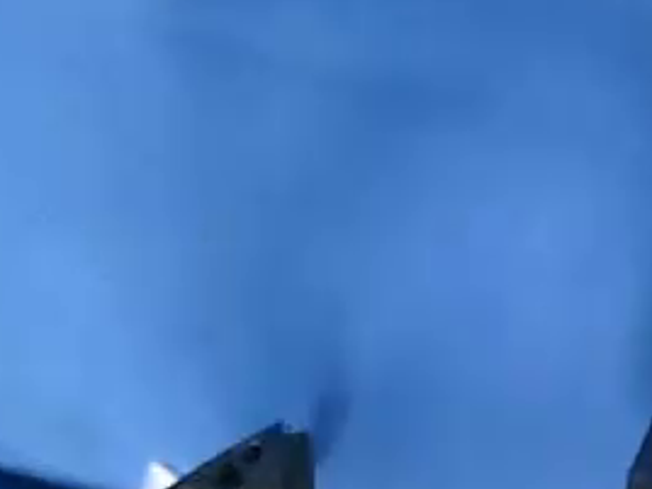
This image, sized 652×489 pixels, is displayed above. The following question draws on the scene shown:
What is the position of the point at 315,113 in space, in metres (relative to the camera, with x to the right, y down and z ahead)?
(-0.001, -0.019, 0.158)

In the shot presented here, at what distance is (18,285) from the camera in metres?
0.17

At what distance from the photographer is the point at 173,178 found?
159 mm

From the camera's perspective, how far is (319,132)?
0.16 meters

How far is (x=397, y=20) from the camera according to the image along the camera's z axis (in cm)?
15.3

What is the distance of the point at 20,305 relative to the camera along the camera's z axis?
168 millimetres

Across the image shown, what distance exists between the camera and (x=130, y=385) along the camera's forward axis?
0.17 m

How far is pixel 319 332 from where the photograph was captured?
0.17 metres

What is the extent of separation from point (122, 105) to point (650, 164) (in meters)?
0.07

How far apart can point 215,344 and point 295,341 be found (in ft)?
0.04

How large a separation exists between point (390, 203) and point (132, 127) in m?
0.04

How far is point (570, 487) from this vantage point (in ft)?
0.56

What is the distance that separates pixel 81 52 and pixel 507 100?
0.06 metres

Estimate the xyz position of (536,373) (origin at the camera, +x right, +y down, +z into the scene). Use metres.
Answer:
(0.032, 0.020, 0.167)

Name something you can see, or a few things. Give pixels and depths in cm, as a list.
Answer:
- blue shirt (346,108): 15.7 cm
